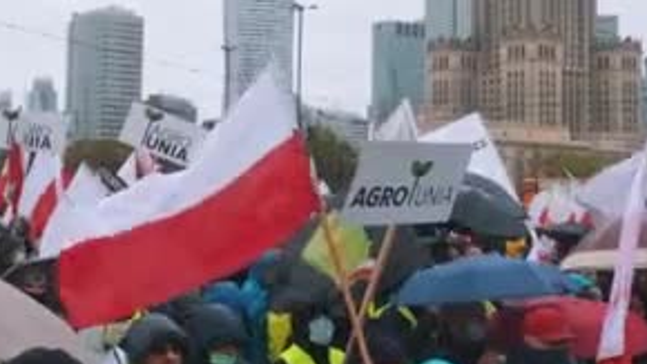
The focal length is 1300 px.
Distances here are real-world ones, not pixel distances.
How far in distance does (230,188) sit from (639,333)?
219 centimetres

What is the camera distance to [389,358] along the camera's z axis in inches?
223

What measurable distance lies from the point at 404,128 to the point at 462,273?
301cm

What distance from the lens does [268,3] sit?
63223 millimetres

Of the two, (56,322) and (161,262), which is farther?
(161,262)

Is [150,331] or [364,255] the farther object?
[364,255]

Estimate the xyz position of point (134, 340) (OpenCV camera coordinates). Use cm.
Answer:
(-69, 58, 479)

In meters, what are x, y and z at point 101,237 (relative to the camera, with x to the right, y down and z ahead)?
(-0.88, 0.22, 5.18)

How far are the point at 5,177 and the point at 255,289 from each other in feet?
23.8

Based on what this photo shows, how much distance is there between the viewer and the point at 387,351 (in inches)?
224

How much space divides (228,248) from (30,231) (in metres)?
6.94

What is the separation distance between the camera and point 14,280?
23.2 ft

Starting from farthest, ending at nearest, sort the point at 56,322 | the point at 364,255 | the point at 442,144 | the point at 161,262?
the point at 364,255 → the point at 442,144 → the point at 161,262 → the point at 56,322

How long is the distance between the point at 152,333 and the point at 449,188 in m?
2.15

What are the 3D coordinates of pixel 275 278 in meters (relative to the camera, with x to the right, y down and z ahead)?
(-0.30, 0.59, 8.08)

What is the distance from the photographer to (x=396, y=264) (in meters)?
7.96

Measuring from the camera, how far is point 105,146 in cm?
5112

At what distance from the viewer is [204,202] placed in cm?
527

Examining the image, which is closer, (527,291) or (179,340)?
(179,340)

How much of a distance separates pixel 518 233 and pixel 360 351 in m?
4.78

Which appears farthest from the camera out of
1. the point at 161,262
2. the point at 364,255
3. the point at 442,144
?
the point at 364,255

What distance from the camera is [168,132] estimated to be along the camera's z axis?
11.2 m

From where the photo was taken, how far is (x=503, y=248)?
10.8 m
